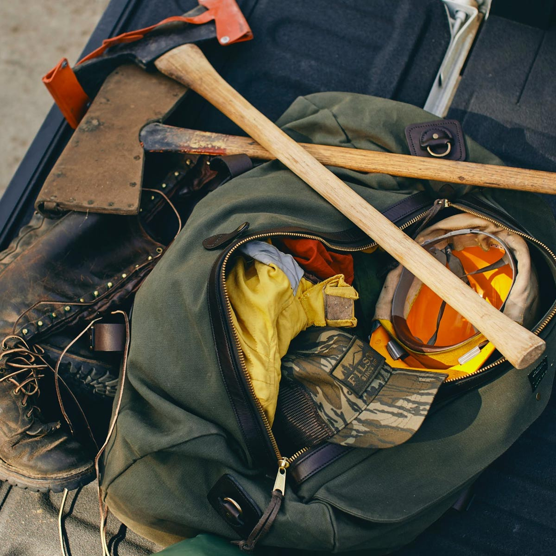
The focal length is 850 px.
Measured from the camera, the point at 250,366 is 1159mm away.
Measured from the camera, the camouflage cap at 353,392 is 1178mm away.
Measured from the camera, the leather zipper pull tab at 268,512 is 1123mm away.
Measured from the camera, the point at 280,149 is 1312mm away.
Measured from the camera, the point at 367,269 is 1337mm away.
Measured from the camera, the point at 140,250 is 1385mm away.
